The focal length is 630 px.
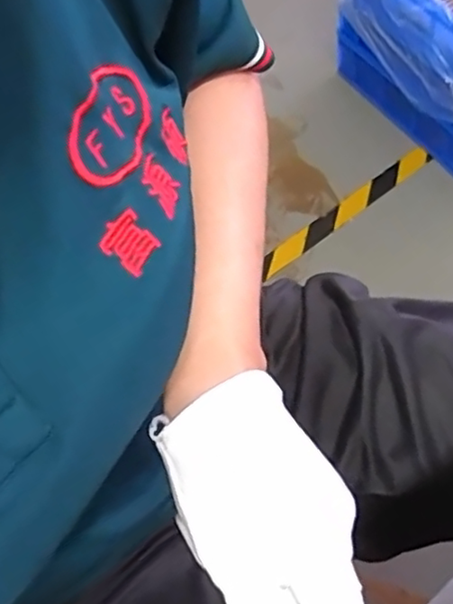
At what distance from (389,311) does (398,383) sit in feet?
0.178

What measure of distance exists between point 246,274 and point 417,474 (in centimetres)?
25.1

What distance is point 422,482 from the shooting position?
1.526ft

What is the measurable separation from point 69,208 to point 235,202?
0.416 feet

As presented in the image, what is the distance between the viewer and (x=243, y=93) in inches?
13.06

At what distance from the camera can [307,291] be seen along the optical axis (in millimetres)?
490

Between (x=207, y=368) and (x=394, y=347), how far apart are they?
8.98 inches

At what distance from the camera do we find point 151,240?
214 mm

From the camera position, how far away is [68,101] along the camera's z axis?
0.188 m

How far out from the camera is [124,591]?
0.379 meters

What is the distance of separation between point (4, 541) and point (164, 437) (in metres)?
0.071

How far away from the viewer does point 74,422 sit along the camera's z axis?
0.201 meters

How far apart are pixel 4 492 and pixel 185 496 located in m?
0.071

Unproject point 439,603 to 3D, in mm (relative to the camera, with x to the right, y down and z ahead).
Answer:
(89, 125, 258)

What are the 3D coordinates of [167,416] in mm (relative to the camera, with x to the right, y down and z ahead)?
(-23, 45, 255)

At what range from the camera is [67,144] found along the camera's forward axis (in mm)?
190

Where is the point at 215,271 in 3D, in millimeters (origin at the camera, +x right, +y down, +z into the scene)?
(-4, -14, 288)

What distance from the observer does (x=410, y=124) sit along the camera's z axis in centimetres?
121.6
